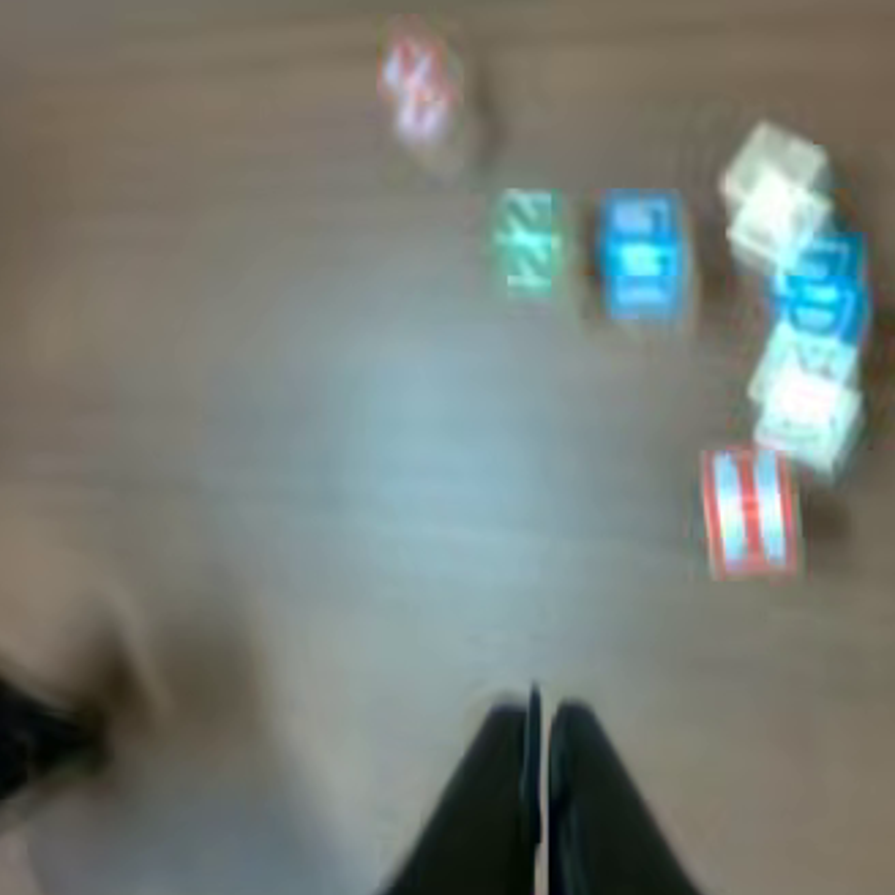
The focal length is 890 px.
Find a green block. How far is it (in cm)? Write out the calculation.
Pixel: (530, 222)
Opposite edges: (495, 242), (571, 242)
Span in the image = 571 - 495 = 76 px
True span: about 3.2 cm
Depth = focal length * true span / span in the image = 890 * 3.2 / 76 = 37.5 cm
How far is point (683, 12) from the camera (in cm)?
38.8
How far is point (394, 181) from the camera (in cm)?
43.2
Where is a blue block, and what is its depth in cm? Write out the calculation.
Pixel: (645, 257)
Opposite edges: (639, 193), (648, 318)
Span in the image = sqrt((648 - 639)^2 + (318 - 193)^2) = 125 px
True span: about 5.2 cm
Depth = focal length * true span / span in the image = 890 * 5.2 / 125 = 37.0 cm
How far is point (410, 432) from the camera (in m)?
0.40
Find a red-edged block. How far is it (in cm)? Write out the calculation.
Pixel: (749, 476)
Opposite edges: (745, 448), (756, 573)
Span in the image = sqrt((756 - 745)^2 + (573 - 448)^2) = 125 px
True span: about 4.4 cm
Depth = focal length * true span / span in the image = 890 * 4.4 / 125 = 31.3 cm
